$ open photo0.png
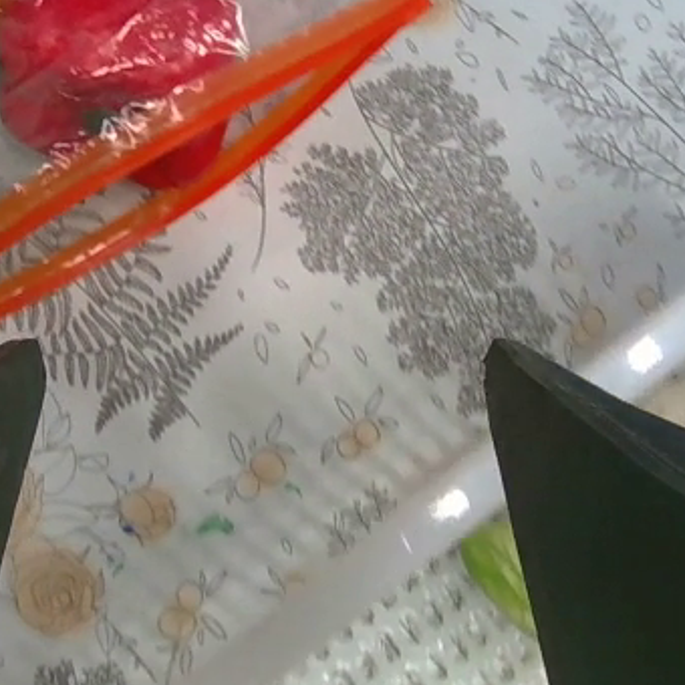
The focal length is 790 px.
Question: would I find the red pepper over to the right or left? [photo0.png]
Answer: Left

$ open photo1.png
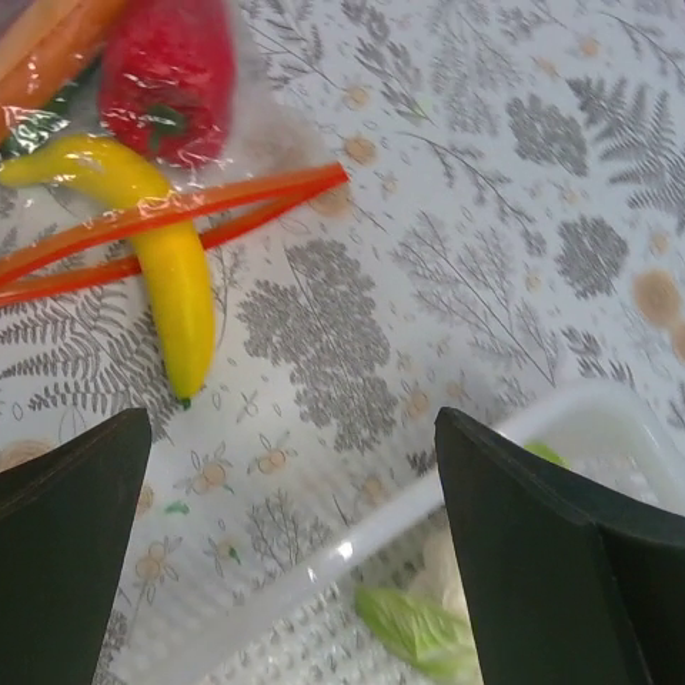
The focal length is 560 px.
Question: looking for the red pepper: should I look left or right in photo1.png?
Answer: Left

